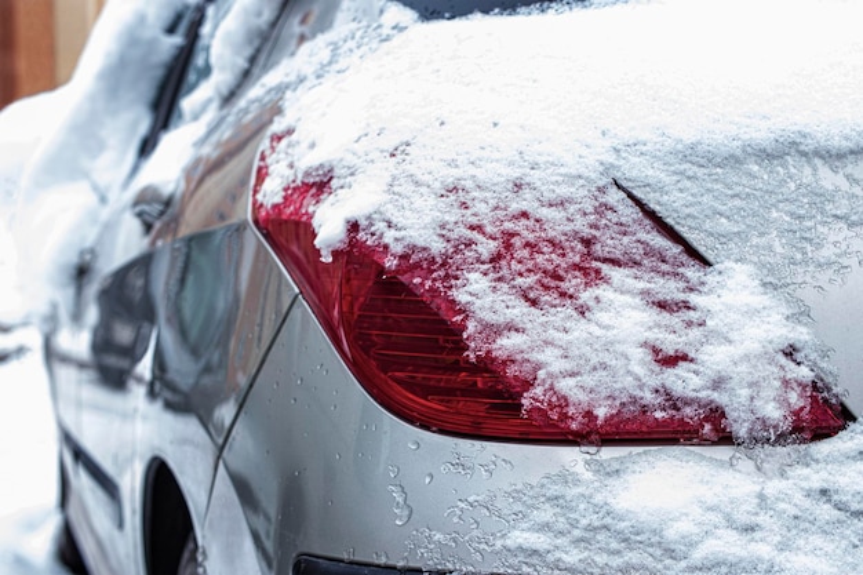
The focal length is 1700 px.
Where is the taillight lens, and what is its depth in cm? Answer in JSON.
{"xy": [440, 357], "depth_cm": 126.2}
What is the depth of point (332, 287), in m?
1.30
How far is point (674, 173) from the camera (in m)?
1.24
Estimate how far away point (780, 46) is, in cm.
131.1
